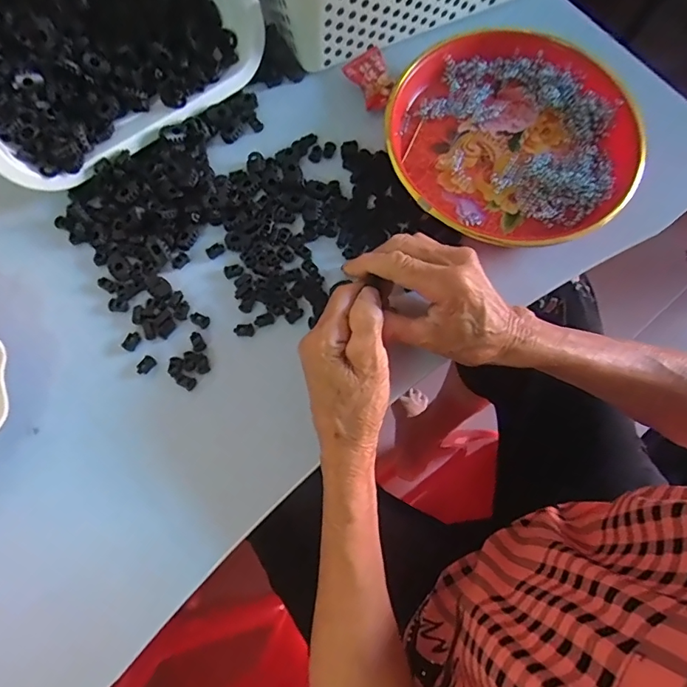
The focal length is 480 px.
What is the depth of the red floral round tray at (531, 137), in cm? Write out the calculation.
Endpoints: (386, 137), (644, 137)
Actual size ≈ 22.6 cm
Size in pixels = 644 - 386 = 258 px
Distance = focal length * actual size / size in pixels = 480 * 22.6 / 258 = 42.0 cm
